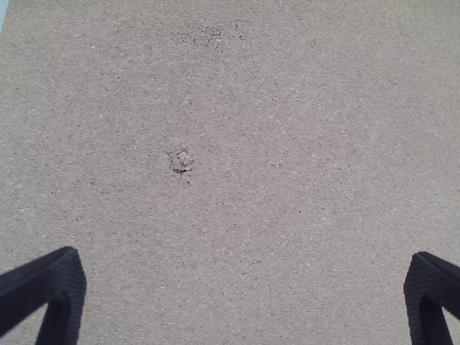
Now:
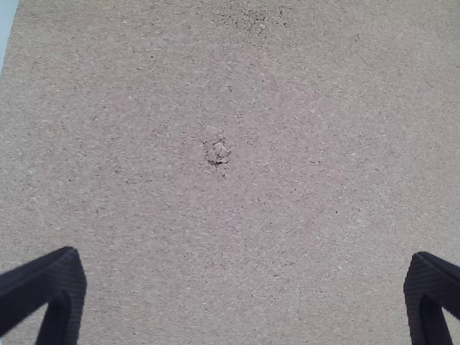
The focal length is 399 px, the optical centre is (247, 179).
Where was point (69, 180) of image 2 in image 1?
[51, 193]
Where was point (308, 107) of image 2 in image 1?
[266, 114]
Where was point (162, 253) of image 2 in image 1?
[136, 255]
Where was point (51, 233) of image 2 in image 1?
[38, 240]
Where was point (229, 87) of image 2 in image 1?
[189, 100]
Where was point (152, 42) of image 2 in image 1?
[118, 64]
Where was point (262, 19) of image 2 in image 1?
[219, 34]
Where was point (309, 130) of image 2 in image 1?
[268, 135]
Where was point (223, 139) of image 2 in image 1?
[186, 149]
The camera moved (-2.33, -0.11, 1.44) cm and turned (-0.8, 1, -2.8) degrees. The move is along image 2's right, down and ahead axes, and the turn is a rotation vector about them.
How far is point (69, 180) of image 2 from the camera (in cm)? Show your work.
In image 1: (51, 193)
Lens distortion: too large to triangulate
Depth by eye ≈ 17.3 cm
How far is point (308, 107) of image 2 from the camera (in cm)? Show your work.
In image 1: (266, 114)
Lens distortion: small
Corrected for the turn = (266, 114) rotated by (0.8, -1, 2.8) degrees = (262, 109)
Parallax in x = 262 - 308 = -46 px
Pixels from centre = 262 - 247 = 15 px
Depth = (focal length · move right - pixels from centre · move ahead) / parallax = (399 · (-2.33) - 15 · 1.44) / (-46) = (-929.67 - 21.6) / (-46) = -951.27 / (-46) = 20.7 cm
